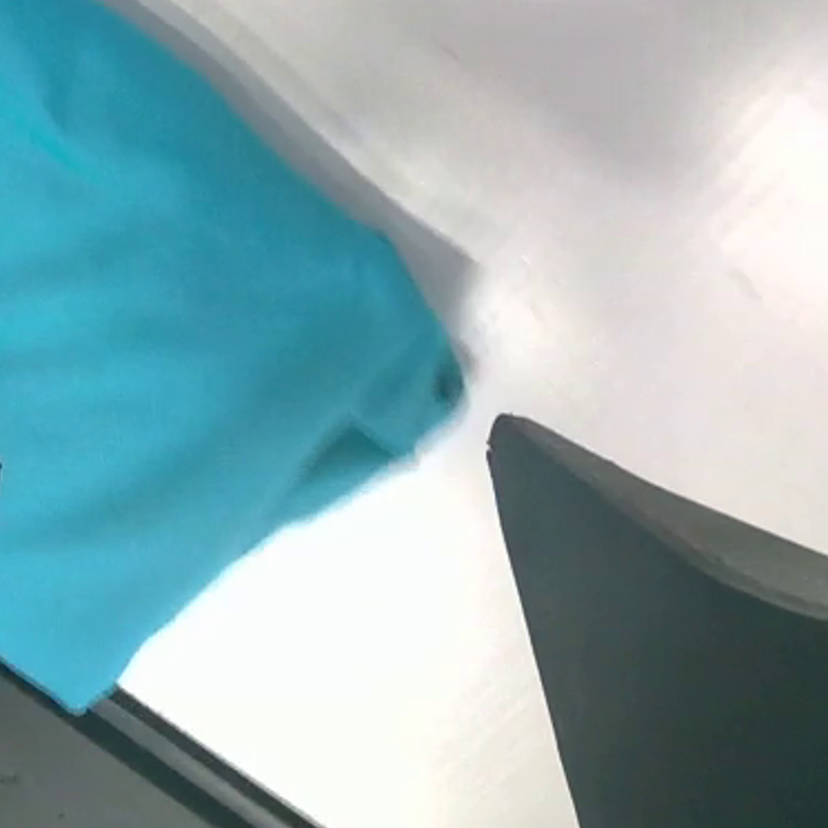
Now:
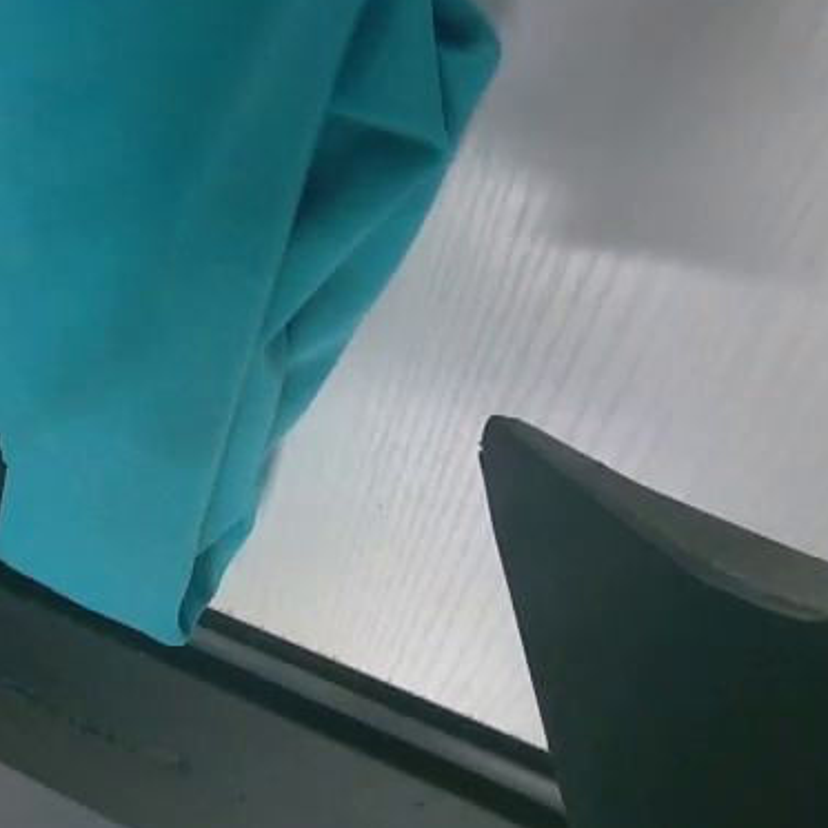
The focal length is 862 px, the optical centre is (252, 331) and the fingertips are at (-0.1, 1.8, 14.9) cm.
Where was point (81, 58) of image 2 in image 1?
[168, 309]
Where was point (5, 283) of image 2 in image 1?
[38, 432]
